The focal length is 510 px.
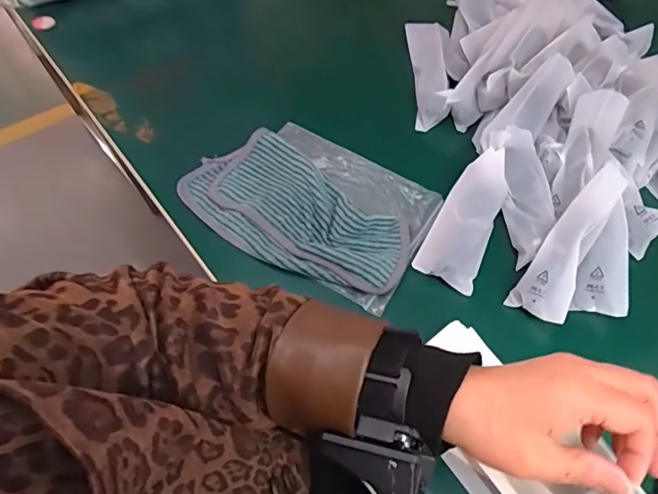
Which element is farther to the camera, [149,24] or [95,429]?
[149,24]

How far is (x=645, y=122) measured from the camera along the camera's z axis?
50.3 centimetres

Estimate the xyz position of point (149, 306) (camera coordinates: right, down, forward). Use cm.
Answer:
(-10.2, 3.7, 32.7)

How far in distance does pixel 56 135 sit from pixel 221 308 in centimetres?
151.7

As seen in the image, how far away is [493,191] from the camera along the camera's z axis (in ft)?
1.63

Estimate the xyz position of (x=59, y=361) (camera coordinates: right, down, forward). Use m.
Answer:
(-0.123, 0.055, 0.266)

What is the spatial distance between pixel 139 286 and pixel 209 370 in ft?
0.21

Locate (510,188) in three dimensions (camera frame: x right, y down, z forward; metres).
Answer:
(0.186, -0.059, 0.498)

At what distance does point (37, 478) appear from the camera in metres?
0.22

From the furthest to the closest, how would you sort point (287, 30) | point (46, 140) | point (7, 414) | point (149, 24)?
point (46, 140), point (287, 30), point (149, 24), point (7, 414)

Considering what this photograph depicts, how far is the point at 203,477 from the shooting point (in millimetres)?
285

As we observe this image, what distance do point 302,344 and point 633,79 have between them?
0.49 metres

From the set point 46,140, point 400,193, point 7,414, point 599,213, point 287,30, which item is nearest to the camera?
point 7,414

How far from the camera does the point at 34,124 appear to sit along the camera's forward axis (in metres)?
1.62

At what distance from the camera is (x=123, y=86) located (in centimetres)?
95.1

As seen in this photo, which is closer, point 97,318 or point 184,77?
point 97,318

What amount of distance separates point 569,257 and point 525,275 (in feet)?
0.14

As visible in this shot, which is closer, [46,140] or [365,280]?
[365,280]

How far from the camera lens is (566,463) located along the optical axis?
0.24 m

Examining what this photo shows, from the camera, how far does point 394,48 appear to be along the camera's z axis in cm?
104.8

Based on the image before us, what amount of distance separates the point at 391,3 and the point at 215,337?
0.82 metres

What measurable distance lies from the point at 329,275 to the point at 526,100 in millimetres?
272

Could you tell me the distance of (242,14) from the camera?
0.89 metres
